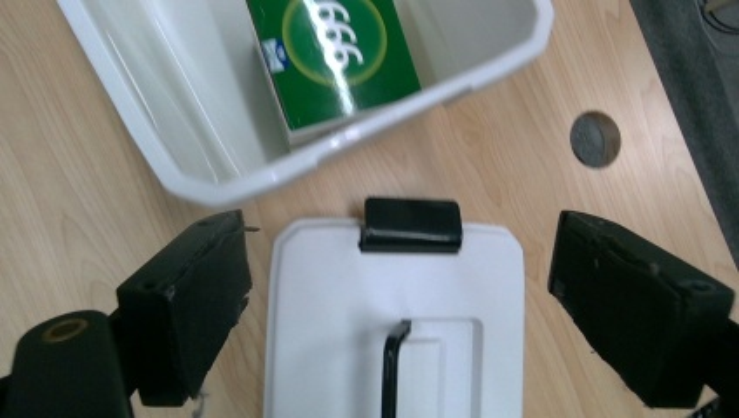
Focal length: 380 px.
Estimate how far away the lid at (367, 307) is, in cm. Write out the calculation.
Physical size ~ 17.6 cm
Endpoints: (269, 307), (523, 307)
Apparent size = 523 - 269 = 254 px
Distance from the camera = focal length * physical size / apparent size = 380 * 17.6 / 254 = 26.3 cm
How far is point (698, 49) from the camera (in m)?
1.076
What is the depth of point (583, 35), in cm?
31.7
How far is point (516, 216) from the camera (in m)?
0.300
